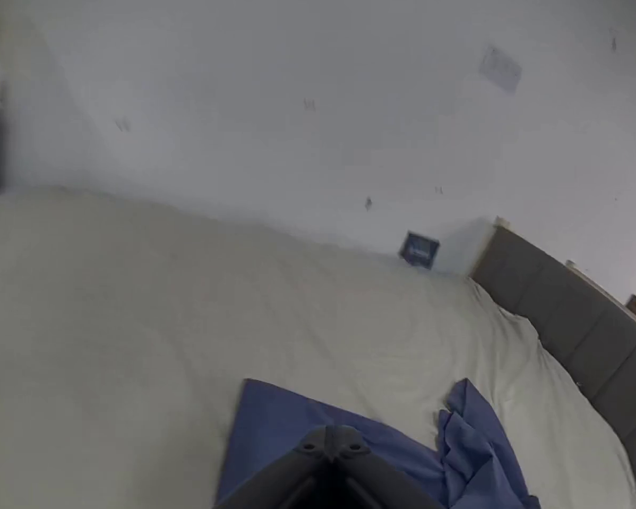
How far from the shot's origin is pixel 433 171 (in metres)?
1.152

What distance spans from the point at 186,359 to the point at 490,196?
1357mm

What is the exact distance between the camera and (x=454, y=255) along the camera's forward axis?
132.4 centimetres

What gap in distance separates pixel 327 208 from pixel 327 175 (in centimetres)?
12.5

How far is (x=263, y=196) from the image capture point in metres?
1.096

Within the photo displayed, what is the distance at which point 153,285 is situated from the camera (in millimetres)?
544

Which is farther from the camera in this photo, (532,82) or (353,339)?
(532,82)

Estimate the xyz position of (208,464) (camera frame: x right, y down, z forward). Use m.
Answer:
(-0.131, 0.233, 0.272)

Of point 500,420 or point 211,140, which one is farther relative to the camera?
point 211,140

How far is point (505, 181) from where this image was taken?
1205 mm

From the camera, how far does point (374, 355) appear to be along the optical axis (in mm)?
562

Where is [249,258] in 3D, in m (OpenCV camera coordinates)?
(-0.183, 0.007, 0.793)

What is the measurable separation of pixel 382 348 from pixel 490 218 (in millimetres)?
1037

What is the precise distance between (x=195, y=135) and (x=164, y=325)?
0.764 metres

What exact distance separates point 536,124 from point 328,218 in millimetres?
1094

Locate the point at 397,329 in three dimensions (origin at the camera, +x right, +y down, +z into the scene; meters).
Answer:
(0.190, 0.175, 0.681)

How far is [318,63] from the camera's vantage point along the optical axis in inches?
36.88

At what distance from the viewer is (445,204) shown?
1214mm

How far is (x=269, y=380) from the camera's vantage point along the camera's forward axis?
0.424 metres

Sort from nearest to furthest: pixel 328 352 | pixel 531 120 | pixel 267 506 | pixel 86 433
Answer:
pixel 267 506
pixel 86 433
pixel 328 352
pixel 531 120

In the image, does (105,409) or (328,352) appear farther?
(328,352)

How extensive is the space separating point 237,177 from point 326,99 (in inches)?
16.51

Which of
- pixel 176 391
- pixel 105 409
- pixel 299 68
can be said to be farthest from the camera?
pixel 299 68
